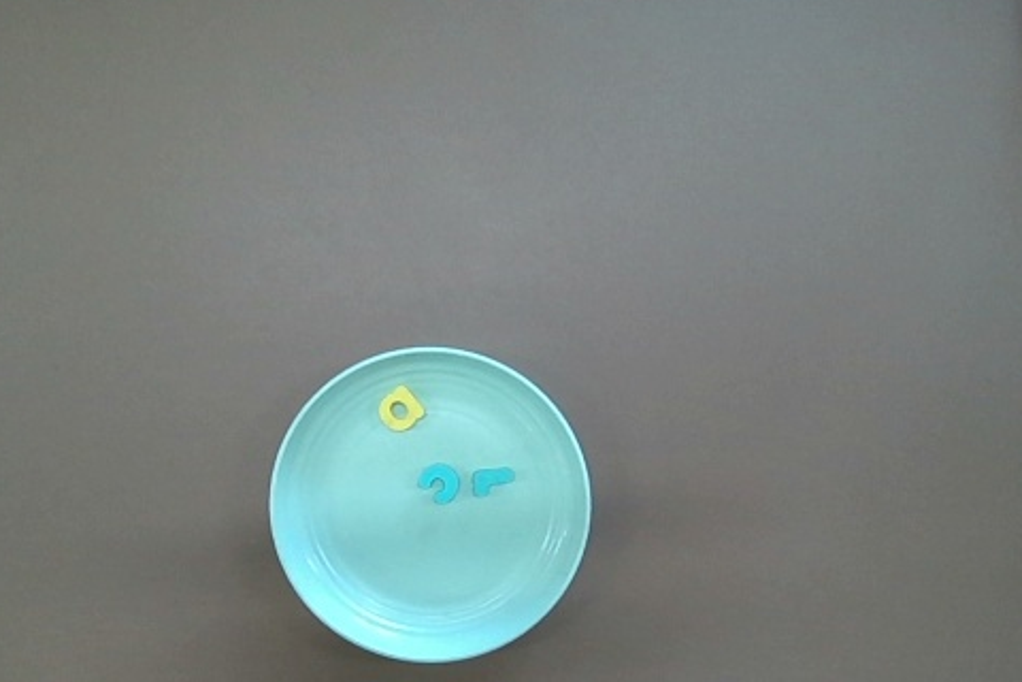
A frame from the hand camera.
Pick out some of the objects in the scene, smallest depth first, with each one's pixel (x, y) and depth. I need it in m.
1. yellow letter: [399, 410]; 0.516 m
2. blue plate: [429, 504]; 0.528 m

